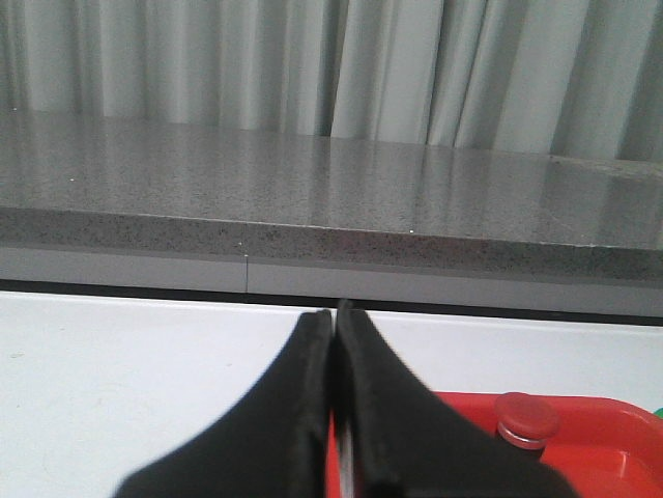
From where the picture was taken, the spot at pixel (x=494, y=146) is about 46.1 in away.
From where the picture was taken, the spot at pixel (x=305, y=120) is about 44.0 in away.
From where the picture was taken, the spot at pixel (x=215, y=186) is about 26.3 in away.
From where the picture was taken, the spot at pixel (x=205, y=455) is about 2.5 in away.
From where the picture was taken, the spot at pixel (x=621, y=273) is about 22.9 in away.
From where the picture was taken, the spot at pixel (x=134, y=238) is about 21.4 in away.
